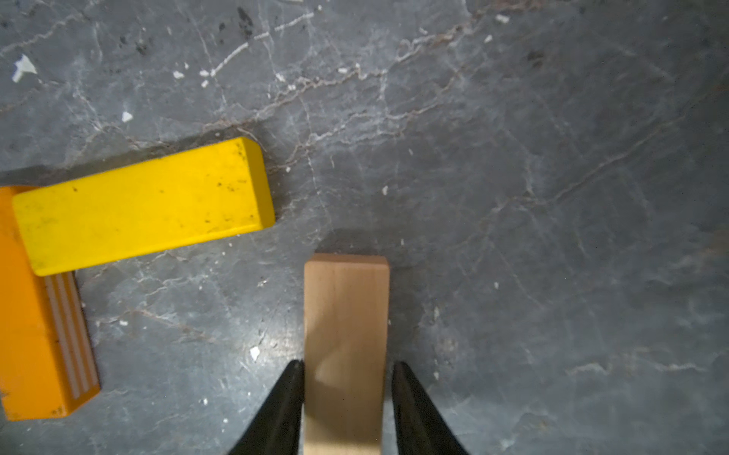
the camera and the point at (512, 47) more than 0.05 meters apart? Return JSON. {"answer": true}
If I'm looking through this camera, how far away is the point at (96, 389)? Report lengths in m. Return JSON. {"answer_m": 0.112}
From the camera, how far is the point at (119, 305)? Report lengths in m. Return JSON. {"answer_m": 0.109}
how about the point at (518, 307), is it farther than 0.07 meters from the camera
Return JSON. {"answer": true}
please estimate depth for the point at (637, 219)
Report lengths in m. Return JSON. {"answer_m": 0.090}
